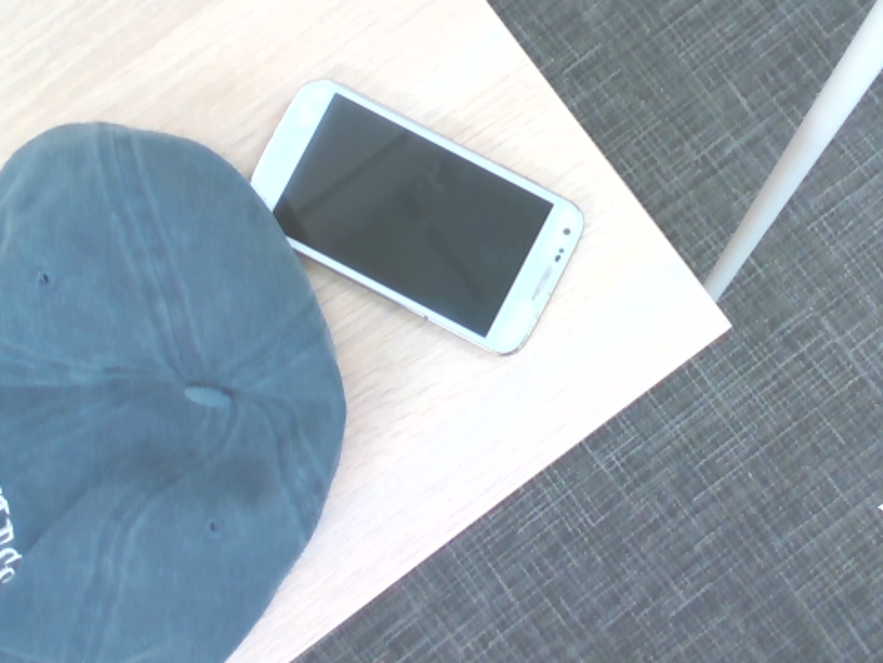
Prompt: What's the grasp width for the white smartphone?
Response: 6.6 cm.

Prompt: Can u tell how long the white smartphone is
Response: 12.7 cm.

